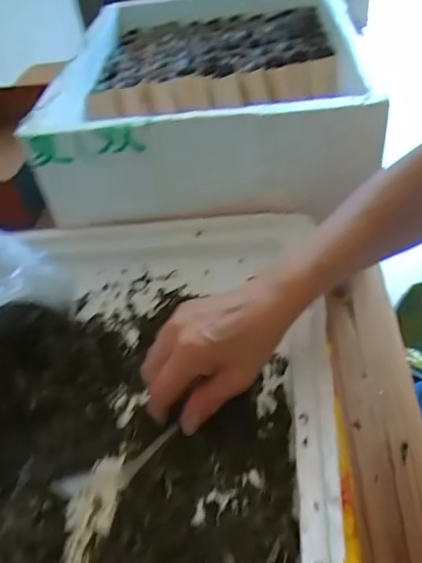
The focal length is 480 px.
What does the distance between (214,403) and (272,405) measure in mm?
60

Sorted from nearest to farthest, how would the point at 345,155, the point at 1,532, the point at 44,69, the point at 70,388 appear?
the point at 1,532 < the point at 70,388 < the point at 345,155 < the point at 44,69

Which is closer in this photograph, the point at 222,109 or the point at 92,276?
the point at 222,109

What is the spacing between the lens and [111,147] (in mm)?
469

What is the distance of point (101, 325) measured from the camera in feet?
1.55

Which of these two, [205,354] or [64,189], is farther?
[64,189]

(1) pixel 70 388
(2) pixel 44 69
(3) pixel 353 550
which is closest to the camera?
(3) pixel 353 550

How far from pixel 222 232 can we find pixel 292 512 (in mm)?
283

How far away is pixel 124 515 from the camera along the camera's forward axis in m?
0.34

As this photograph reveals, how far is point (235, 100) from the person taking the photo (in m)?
0.67

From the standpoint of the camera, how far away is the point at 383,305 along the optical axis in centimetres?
49.2

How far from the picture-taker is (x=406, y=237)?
37.7cm

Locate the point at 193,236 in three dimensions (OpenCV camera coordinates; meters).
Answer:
(-0.019, -0.048, 0.512)

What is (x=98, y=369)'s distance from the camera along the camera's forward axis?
0.43m

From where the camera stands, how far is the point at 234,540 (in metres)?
0.32

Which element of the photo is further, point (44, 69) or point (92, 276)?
point (44, 69)

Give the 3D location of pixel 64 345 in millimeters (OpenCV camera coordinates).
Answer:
(-126, 55, 417)

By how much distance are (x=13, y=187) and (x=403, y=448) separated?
1.769ft

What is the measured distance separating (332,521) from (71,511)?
7.21 inches

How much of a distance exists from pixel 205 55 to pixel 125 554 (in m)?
0.66

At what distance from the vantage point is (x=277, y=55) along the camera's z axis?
2.221ft

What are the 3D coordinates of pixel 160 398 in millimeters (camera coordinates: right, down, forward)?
(-36, 83, 345)

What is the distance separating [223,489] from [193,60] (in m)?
0.60
